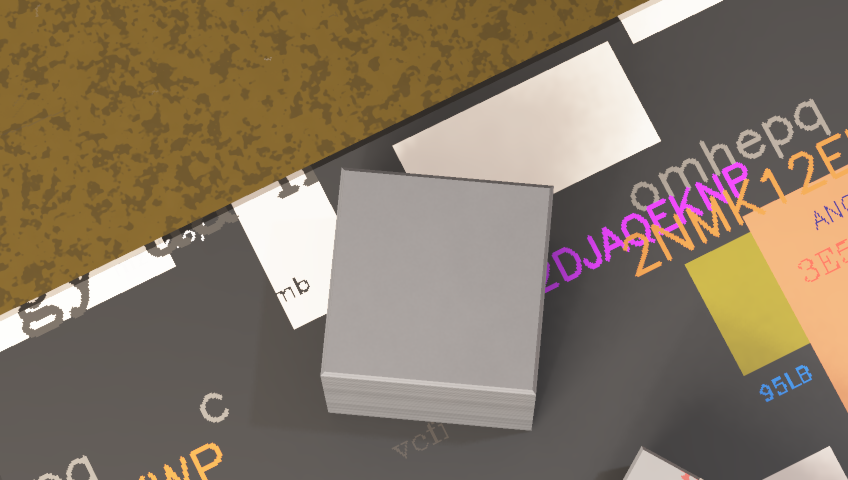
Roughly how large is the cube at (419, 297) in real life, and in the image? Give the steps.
True size ≈ 4.9 cm
Edge pixels: (329, 289), (542, 308)
Size in pixels = √((542 − 329)² + (308 − 289)²) = 214 px
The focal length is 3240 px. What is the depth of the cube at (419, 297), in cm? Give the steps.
Depth = focal length × true size ÷ size in pixels = 3240 × 4.9 ÷ 214 = 74.2 cm
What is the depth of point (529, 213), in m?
0.753
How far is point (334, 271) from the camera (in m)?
0.751
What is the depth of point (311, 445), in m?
0.792
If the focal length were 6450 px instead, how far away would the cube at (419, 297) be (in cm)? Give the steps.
Depth = focal length × true size ÷ size in pixels = 6450 × 4.9 ÷ 214 = 147.7 cm
